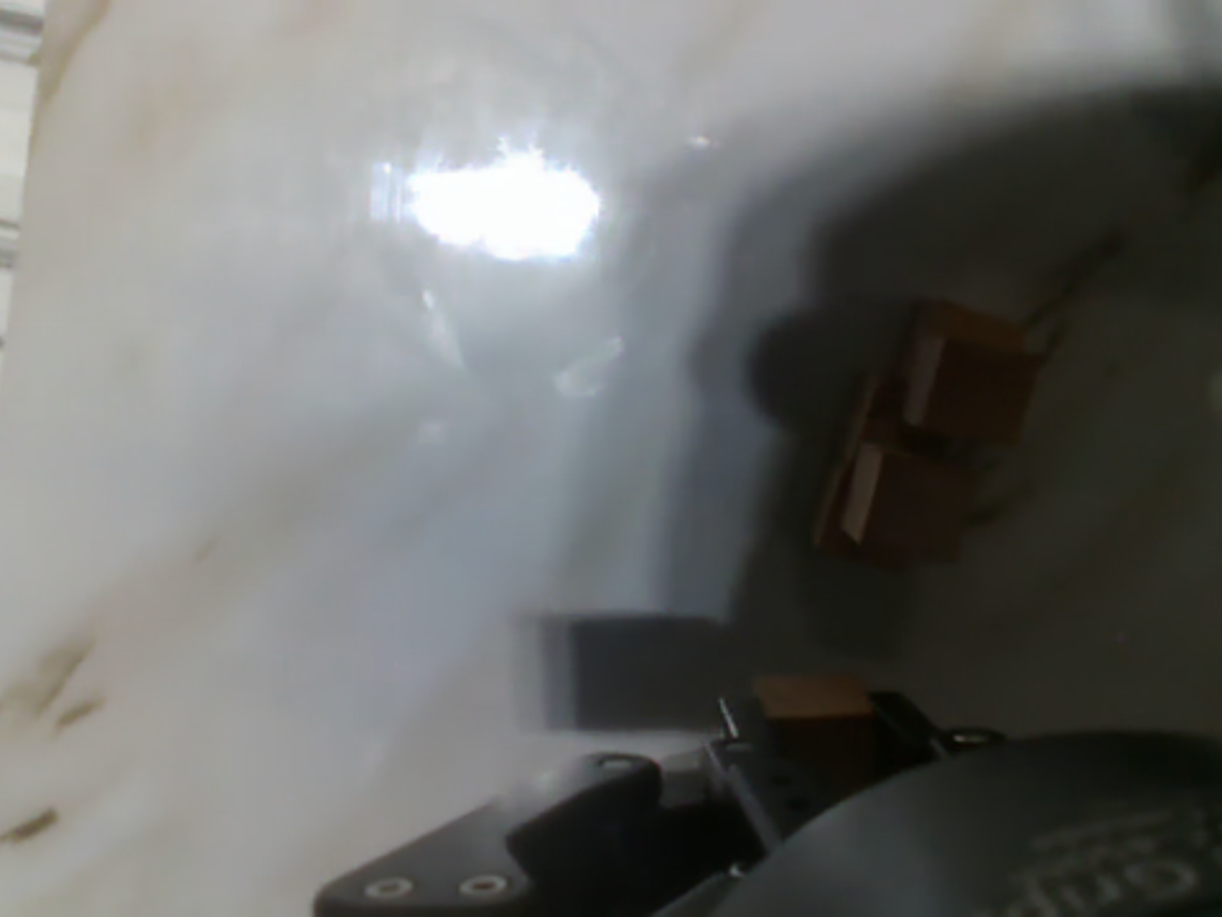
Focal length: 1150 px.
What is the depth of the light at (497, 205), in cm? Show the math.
True size ≈ 4.4 cm
Edges: (406, 205), (599, 205)
Size in pixels = 599 - 406 = 193 px
Depth = focal length * true size / size in pixels = 1150 * 4.4 / 193 = 26.2 cm
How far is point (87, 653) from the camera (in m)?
0.274
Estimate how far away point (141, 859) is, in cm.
28.1
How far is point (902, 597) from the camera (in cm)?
27.4
